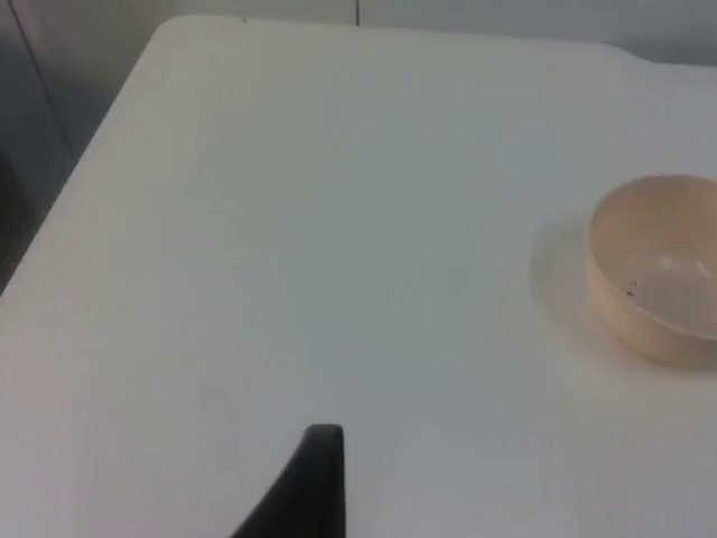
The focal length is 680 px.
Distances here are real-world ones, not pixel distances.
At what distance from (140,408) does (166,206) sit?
18.5cm

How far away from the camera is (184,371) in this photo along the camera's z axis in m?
0.458

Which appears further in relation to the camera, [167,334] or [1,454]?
[167,334]

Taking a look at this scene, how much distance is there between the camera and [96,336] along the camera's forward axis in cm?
47.4

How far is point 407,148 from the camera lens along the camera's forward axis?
0.614 metres

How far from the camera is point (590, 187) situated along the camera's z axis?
584mm

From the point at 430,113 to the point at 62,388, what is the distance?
0.397m

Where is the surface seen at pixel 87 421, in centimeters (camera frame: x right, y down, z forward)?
(-17.2, 8.8, 43.3)

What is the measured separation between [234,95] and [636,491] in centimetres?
48.4

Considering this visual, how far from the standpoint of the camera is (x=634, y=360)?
47.3cm

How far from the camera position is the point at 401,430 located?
435 mm

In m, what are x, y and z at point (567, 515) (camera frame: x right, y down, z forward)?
(0.119, 0.136, 0.404)

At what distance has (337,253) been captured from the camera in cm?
53.0

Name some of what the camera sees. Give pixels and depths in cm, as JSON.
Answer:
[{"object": "bowl", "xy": [661, 270], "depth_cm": 52.3}]

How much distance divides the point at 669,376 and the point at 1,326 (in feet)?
1.495

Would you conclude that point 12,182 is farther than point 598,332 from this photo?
Yes

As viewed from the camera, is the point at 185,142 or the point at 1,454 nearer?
the point at 1,454

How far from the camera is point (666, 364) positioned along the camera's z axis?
47.1 cm
